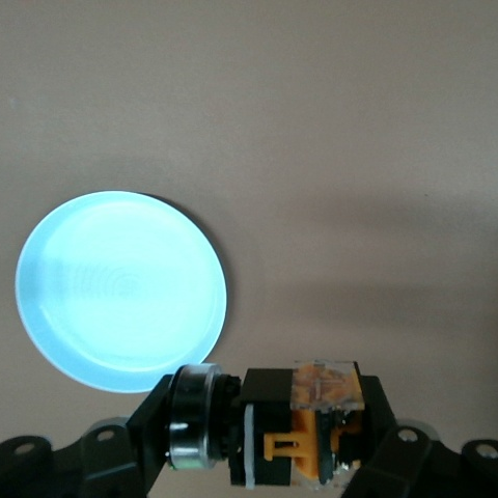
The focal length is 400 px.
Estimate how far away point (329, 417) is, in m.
0.12
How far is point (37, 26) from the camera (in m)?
0.33
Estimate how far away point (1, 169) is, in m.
0.35
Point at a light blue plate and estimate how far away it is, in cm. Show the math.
Position in the image: (121, 289)
Endpoints: (30, 338), (208, 241)
Apparent span = √((208 - 30)² + (338 - 241)²) = 203 px
Physical span ≈ 18.5 cm
Depth = focal length × physical span / apparent span = 400 × 18.5 / 203 = 36.5 cm
